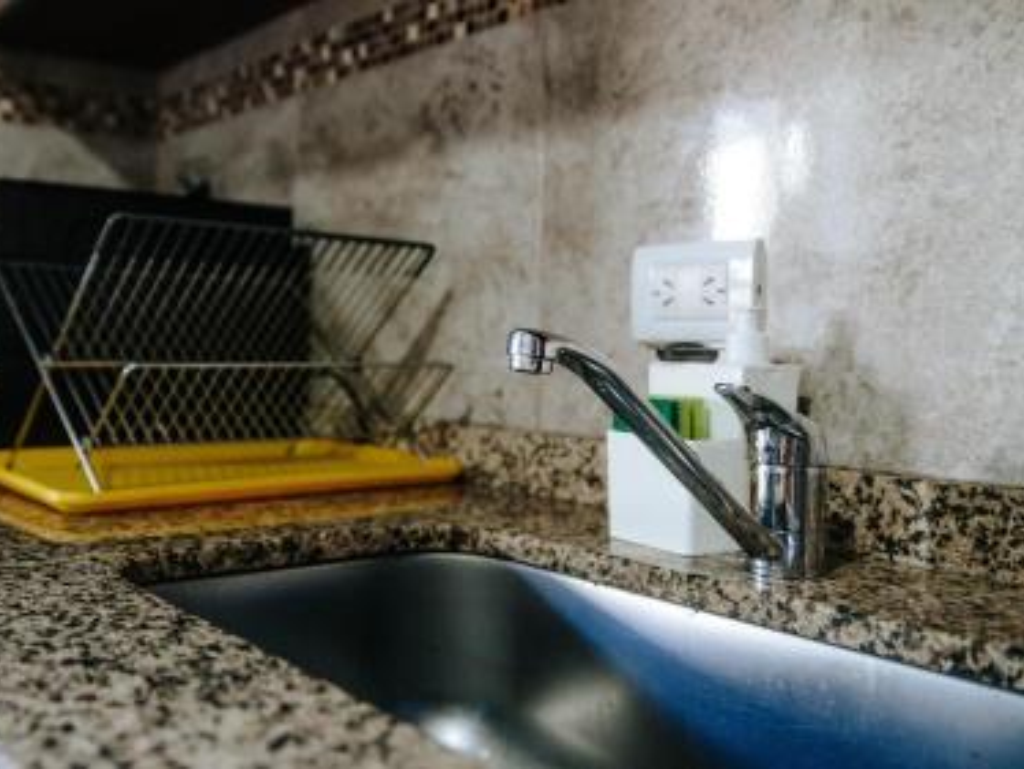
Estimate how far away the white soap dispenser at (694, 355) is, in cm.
90.4
